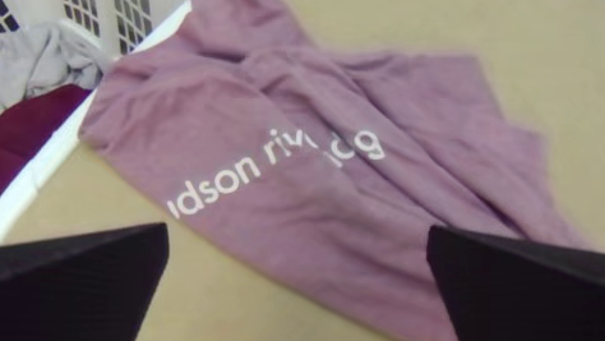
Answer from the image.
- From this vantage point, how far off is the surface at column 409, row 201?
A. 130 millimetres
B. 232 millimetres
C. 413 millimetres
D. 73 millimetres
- B
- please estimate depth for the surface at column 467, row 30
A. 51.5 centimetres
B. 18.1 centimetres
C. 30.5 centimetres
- C
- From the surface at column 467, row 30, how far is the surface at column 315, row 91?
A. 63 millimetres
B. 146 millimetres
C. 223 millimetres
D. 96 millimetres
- B
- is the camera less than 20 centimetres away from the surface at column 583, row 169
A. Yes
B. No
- B
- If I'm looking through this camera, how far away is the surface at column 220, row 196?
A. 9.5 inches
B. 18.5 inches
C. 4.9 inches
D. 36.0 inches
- A
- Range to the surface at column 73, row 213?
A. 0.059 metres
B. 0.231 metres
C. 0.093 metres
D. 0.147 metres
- B
